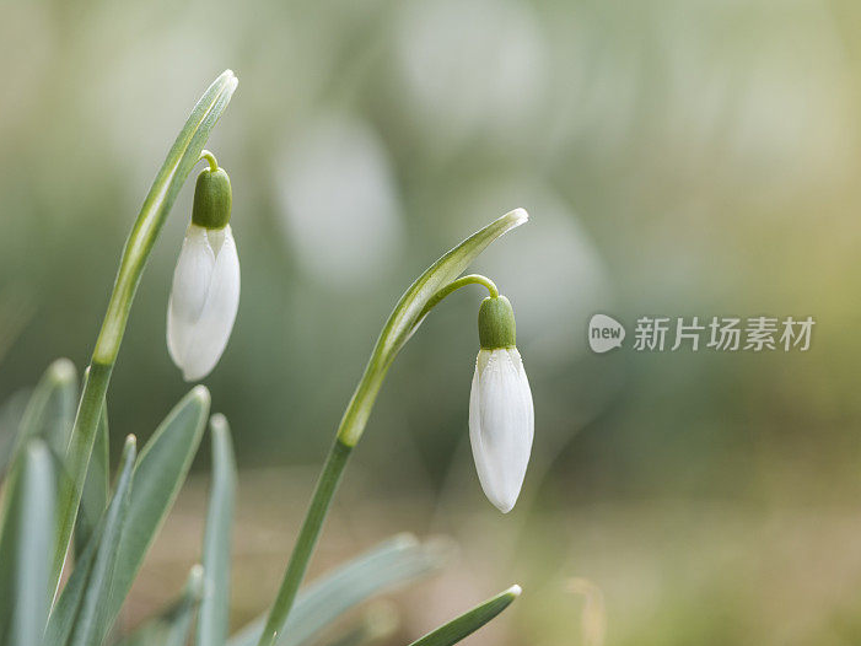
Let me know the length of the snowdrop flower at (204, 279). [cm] Approximately 2.4cm
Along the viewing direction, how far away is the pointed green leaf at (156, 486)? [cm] Approximately 17.8cm
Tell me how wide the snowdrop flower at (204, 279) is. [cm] Approximately 0.7cm
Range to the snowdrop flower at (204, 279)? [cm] Approximately 16.4cm
